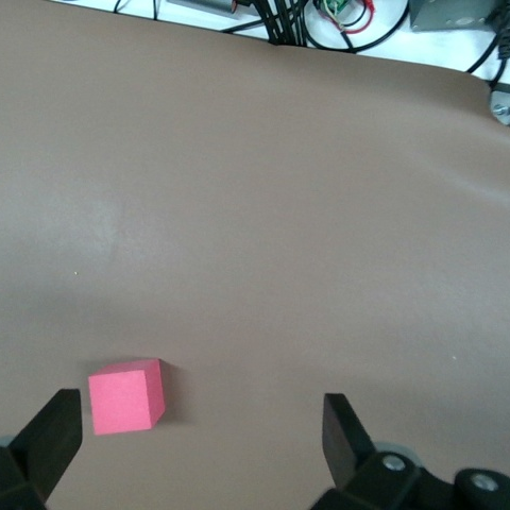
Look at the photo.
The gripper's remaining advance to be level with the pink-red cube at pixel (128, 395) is 0.236 m.
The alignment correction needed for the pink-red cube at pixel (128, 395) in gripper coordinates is 0.090 m to the left and 0.094 m down.
